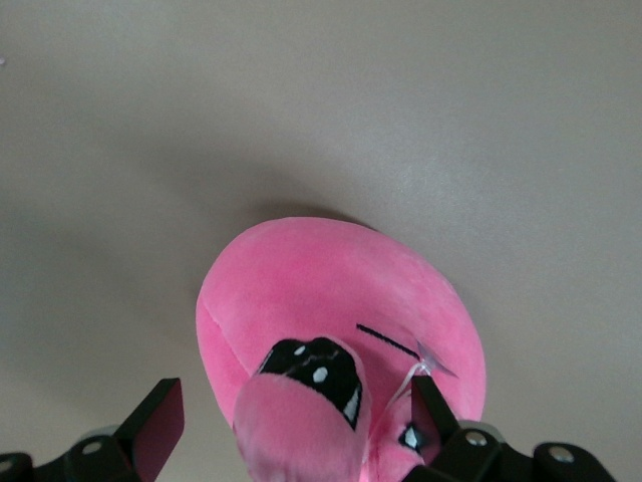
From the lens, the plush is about 0.191 metres away.
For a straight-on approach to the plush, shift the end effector 0.011 metres right and 0.022 metres up.
